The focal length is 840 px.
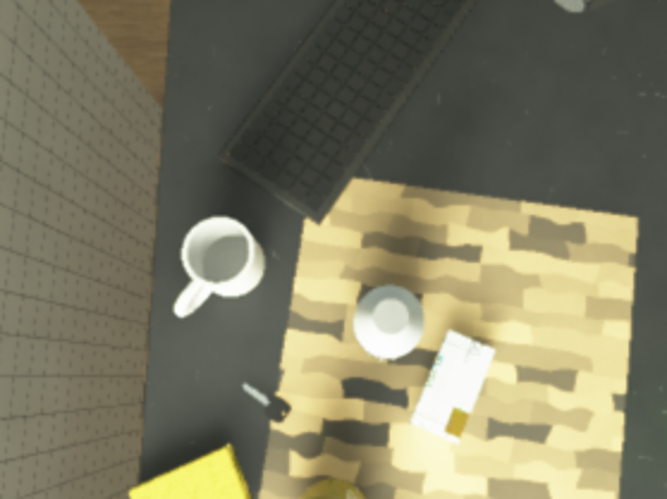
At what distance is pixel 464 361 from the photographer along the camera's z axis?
841 millimetres

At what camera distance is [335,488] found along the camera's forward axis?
0.783 meters

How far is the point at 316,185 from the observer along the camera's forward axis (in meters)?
0.883

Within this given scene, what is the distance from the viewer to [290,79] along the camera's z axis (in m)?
0.901

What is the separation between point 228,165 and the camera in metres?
0.900

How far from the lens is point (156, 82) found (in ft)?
6.262

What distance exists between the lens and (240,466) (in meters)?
0.860

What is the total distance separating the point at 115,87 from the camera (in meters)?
1.562

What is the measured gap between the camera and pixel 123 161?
1.620m
